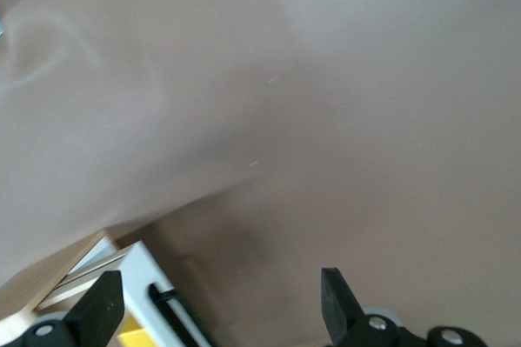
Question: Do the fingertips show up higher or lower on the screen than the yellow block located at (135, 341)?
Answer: higher

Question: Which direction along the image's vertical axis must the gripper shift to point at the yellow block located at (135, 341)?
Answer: down

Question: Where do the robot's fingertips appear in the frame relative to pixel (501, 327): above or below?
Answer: above

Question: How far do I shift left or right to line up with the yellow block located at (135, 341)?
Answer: left: 14.2 cm

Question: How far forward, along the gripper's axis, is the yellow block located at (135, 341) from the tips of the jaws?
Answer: 28.6 cm

